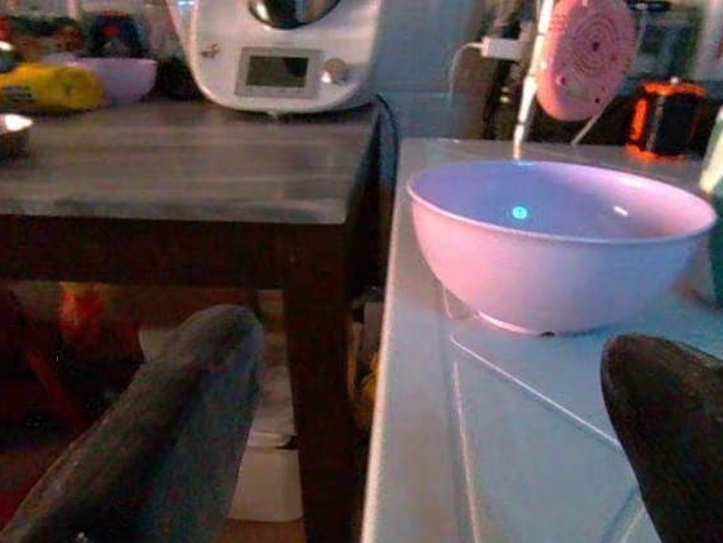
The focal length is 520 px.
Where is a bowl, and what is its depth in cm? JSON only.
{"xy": [548, 245], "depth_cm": 19.9}
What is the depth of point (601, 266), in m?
0.20
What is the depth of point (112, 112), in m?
0.79
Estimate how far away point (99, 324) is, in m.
1.06
